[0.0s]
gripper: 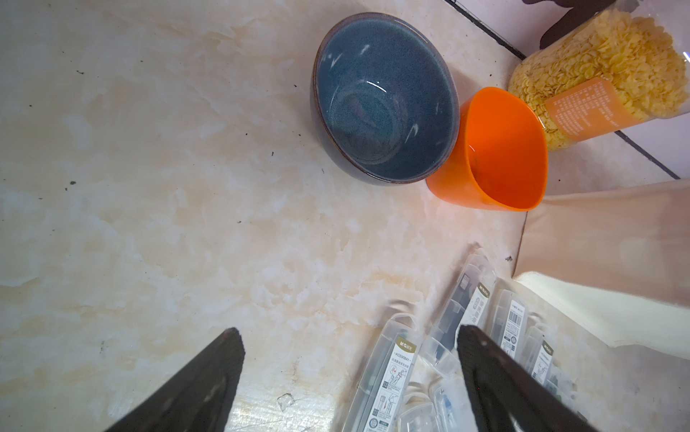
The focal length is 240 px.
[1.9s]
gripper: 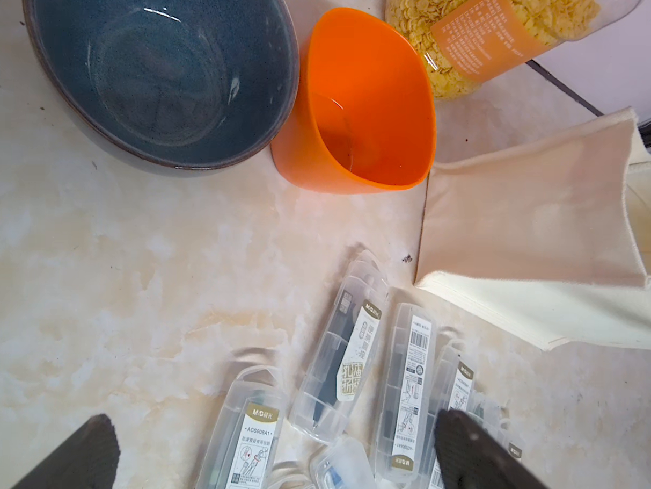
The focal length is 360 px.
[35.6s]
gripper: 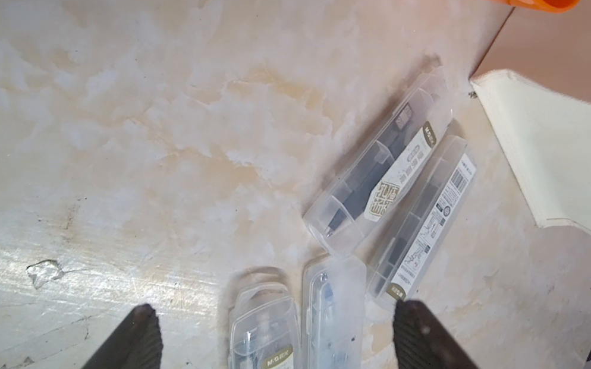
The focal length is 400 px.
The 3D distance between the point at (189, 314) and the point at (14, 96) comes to 0.14 m.
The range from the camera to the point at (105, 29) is 0.15 m.
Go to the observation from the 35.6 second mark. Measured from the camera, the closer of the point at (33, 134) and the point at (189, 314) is the point at (33, 134).
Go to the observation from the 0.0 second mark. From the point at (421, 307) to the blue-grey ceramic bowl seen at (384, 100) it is 0.21 m.
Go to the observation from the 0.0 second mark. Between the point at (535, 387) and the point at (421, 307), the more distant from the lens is the point at (421, 307).
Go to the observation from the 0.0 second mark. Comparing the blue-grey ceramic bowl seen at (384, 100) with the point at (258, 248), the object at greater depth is the blue-grey ceramic bowl seen at (384, 100).
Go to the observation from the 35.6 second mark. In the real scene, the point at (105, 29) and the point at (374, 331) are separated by 0.29 m, point to point.
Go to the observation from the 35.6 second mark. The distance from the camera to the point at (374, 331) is 0.35 m.
